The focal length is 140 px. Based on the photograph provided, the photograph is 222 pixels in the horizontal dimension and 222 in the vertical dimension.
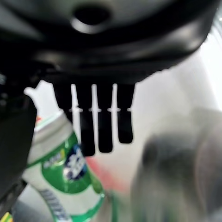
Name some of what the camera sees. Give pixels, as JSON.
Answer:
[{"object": "green can", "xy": [63, 185]}]

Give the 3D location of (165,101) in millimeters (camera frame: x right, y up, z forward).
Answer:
(66, 11, 176)

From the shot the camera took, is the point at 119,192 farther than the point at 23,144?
Yes

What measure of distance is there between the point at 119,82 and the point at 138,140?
98 millimetres

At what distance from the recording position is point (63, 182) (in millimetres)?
84

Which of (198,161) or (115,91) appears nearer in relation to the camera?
(198,161)

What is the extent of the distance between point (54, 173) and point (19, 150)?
2.8 centimetres

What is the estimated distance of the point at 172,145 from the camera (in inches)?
4.22

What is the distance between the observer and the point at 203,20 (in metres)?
0.052

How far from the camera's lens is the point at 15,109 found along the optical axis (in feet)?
0.192

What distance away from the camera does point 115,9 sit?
4.5 cm

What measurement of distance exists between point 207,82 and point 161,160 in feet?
0.378

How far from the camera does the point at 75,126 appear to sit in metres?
0.129

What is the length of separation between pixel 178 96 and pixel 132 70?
126mm

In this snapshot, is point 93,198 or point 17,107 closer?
point 17,107

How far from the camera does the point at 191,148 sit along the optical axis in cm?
10.1

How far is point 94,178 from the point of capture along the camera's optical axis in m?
0.099

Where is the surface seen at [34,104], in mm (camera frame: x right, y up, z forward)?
(-38, 3, 68)
